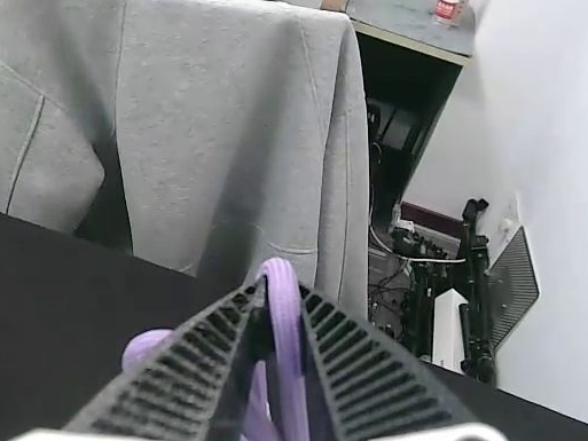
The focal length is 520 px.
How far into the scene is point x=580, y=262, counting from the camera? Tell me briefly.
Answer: About 105 centimetres.
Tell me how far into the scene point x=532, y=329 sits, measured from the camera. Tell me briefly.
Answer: About 115 centimetres from the camera.
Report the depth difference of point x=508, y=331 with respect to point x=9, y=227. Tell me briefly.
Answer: About 72 centimetres.
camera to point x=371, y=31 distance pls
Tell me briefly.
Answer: Roughly 148 centimetres from the viewpoint.
